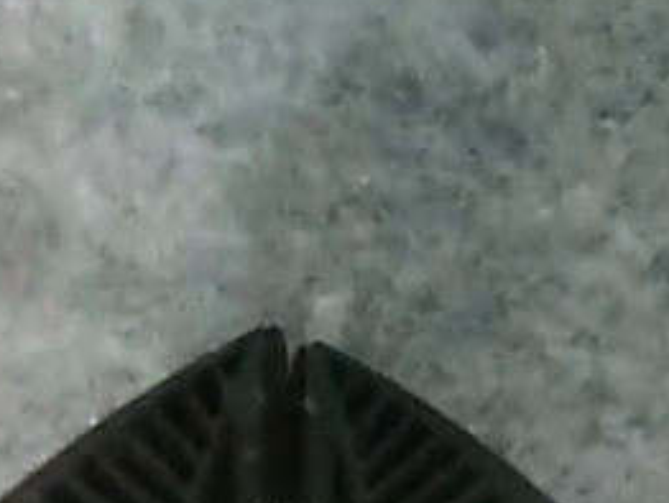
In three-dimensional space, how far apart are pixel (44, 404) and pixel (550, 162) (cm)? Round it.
approx. 6 centimeters

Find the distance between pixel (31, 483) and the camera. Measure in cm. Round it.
approx. 10 centimeters

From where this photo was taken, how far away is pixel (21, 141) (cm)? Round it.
approx. 12 centimeters

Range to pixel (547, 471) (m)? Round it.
approx. 0.13 meters

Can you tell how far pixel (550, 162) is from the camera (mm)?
approx. 120 millimeters

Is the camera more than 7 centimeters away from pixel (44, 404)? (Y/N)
Y

